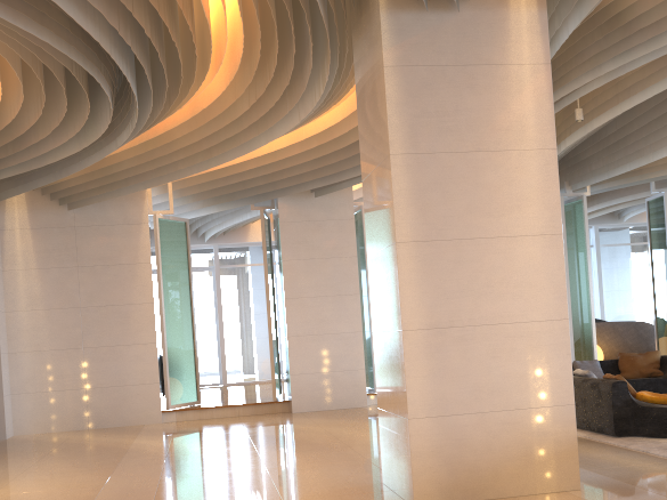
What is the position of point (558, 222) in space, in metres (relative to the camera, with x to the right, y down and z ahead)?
(1.64, -0.21, 7.33)

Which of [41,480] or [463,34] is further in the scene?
[41,480]

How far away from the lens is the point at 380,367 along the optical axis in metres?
8.06

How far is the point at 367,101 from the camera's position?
7.97m

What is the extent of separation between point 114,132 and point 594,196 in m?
12.3

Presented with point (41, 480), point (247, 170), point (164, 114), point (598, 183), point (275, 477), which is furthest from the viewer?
point (598, 183)

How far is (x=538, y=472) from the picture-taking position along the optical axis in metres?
7.14

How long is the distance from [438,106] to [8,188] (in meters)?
9.08

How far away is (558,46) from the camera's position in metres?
8.47

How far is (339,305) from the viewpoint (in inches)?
658

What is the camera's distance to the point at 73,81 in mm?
11163

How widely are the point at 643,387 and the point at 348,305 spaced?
17.0ft

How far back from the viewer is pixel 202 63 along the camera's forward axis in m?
10.6

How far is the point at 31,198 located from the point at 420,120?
10733 millimetres

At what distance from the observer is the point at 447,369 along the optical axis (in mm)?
7123

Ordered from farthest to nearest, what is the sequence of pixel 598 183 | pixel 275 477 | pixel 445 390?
pixel 598 183 → pixel 275 477 → pixel 445 390

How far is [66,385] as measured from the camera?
1634 centimetres

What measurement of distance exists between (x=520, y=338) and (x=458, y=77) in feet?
6.34

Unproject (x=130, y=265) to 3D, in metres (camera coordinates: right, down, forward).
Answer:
(-3.26, 0.26, 16.63)

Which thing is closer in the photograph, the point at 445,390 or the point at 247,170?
the point at 445,390

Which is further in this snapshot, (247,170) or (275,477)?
(247,170)

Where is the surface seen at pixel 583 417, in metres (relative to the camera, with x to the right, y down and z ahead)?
(2.70, 1.80, 10.68)

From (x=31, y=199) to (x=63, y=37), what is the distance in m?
9.17
